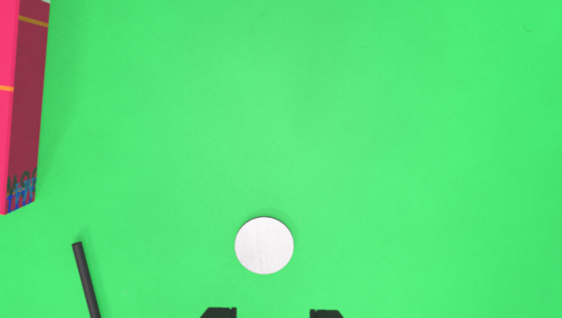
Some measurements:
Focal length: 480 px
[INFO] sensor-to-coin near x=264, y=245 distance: 0.195 m
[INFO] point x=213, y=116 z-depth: 0.189 m
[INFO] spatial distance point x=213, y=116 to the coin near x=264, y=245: 0.055 m
